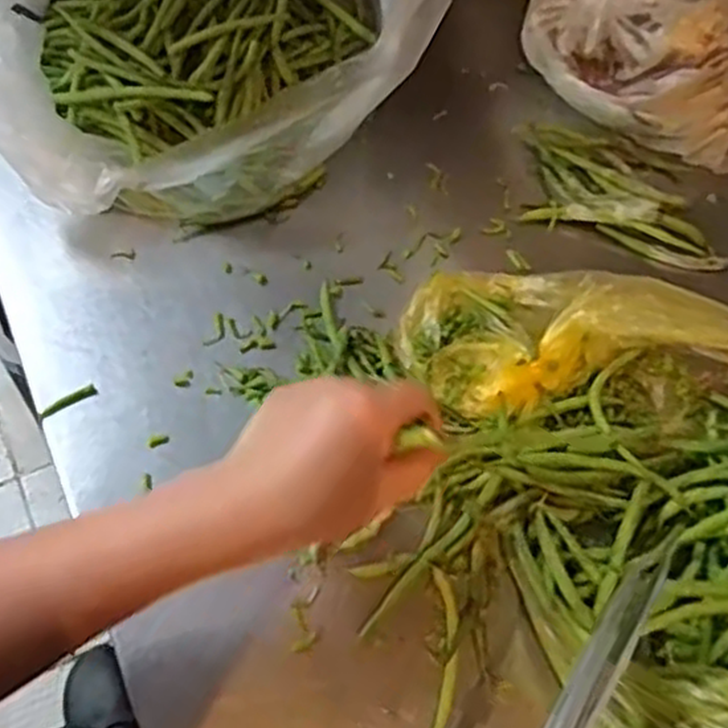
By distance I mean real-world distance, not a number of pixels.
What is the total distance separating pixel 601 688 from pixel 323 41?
17.56 inches

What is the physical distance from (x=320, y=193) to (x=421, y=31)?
0.13 meters

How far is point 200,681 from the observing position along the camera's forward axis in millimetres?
420

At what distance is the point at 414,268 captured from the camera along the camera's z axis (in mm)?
551

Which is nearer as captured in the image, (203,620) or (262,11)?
(203,620)

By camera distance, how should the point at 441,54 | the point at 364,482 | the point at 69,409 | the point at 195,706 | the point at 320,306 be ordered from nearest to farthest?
1. the point at 364,482
2. the point at 195,706
3. the point at 69,409
4. the point at 320,306
5. the point at 441,54

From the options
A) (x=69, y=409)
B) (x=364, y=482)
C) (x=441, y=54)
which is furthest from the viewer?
(x=441, y=54)

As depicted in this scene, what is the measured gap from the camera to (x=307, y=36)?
57.5 centimetres

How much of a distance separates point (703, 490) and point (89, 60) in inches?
18.15

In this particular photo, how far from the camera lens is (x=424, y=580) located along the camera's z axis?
1.471 feet

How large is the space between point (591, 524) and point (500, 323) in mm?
127

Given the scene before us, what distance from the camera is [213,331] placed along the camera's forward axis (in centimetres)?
51.0

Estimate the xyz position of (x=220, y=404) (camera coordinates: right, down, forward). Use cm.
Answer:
(-8.6, 2.4, 48.9)

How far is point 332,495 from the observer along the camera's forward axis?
0.35m

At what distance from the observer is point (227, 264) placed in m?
0.54

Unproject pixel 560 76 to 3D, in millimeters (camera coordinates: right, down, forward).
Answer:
(140, -207, 596)

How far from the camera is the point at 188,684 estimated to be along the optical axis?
418mm

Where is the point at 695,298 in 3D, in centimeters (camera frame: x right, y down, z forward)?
(18.8, -3.8, 48.9)

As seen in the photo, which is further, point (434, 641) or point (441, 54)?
point (441, 54)

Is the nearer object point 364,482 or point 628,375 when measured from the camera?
point 364,482

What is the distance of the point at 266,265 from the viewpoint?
21.24 inches

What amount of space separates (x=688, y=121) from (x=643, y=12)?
79 millimetres

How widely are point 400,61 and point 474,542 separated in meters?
0.29
